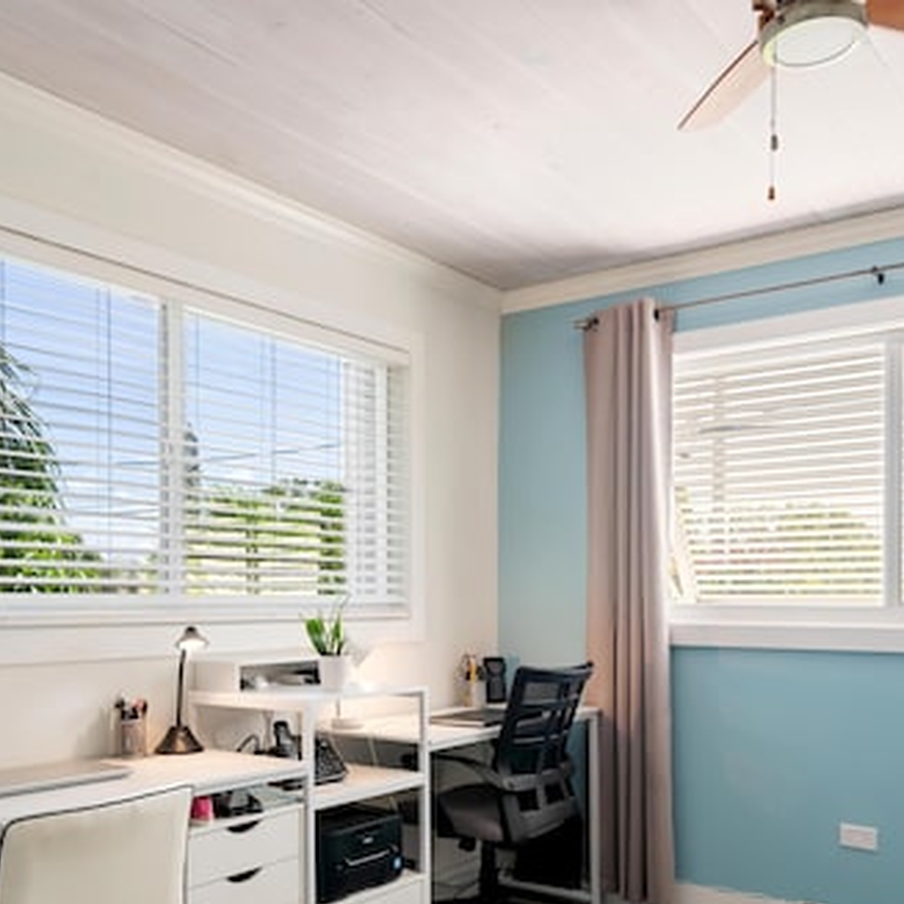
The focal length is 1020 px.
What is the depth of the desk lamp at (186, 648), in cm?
296.1
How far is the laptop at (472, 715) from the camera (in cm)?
384.8
